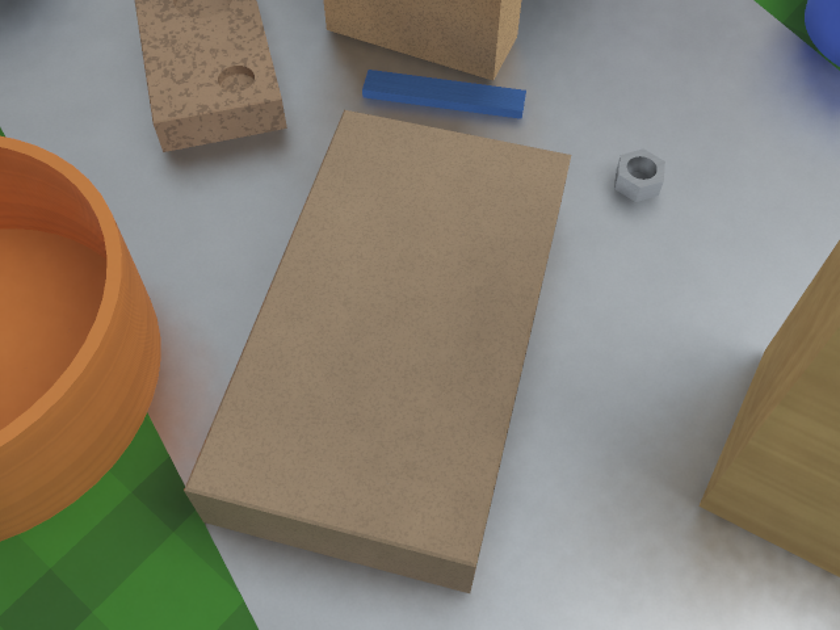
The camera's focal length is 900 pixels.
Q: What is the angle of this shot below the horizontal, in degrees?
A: 59°
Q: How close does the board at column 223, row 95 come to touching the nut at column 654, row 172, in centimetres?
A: 12.5 cm
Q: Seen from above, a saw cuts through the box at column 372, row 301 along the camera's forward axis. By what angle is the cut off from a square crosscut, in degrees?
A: 75°
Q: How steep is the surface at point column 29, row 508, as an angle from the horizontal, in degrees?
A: 89°
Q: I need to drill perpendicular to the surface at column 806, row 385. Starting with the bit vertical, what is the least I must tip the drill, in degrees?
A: 90°
